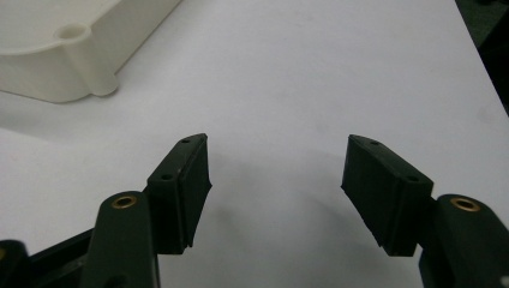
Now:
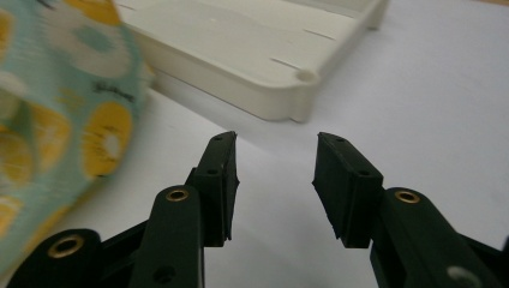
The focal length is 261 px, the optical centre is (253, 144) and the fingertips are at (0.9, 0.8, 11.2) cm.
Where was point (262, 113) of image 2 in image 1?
[48, 95]
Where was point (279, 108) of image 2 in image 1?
[63, 83]
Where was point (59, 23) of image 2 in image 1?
out of view
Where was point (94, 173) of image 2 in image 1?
out of view
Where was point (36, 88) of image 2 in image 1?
out of view
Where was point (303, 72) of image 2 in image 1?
[72, 28]
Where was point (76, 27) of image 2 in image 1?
out of view
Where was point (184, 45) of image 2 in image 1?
out of view
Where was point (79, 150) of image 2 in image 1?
out of view
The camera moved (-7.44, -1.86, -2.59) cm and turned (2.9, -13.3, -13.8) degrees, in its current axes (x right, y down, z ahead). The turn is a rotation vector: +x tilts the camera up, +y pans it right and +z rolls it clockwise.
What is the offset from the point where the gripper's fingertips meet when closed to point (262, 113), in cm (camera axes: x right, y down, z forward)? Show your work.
Match in image 1: (48, 95)
Lens distortion: small
Without the rotation = (48, 95) rotated by (-2.9, 13.3, 13.8) degrees = (146, 80)
Shift in x = 146 - 262 = -116 px
Pixels from centre = 146 - 253 = -107 px
Depth = (focal length * move right - pixels from centre * move ahead) / shift = (261 * (-7.44) - (-107) * (-2.59)) / (-116) = (-1941.84 - 277.13) / (-116) = -2218.97 / (-116) = 19.1 cm
Right of the camera = (x - centre x) * depth / focal length = (262 - 253) * 19.1 / 261 = 0.7 cm
Down from the camera = (y - centre y) * depth / focal length = (113 - 144) * 19.1 / 261 = -2.3 cm
Offset = (right, down, depth) - fingertips = (0.7, -2.3, 19.1) - (0.9, 0.8, 11.2) = (-0.2, -3.1, 7.9) cm
Between the fingers? no
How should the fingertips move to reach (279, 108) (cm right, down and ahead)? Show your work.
Match in image 1: (63, 83)
Lens distortion: small
Without the rotation = (63, 83) rotated by (-2.9, 13.3, 13.8) degrees = (160, 72)
Shift in x = 160 - 279 = -119 px
Pixels from centre = 160 - 253 = -93 px
Depth = (focal length * move right - pixels from centre * move ahead) / shift = (261 * (-7.44) - (-93) * (-2.59)) / (-119) = (-1941.84 - 240.87) / (-119) = -2182.71 / (-119) = 18.3 cm
Right of the camera = (x - centre x) * depth / focal length = (279 - 253) * 18.3 / 261 = 1.8 cm
Down from the camera = (y - centre y) * depth / focal length = (108 - 144) * 18.3 / 261 = -2.5 cm
Offset = (right, down, depth) - fingertips = (1.8, -2.5, 18.3) - (0.9, 0.8, 11.2) = (0.9, -3.3, 7.1) cm
Between the fingers? no
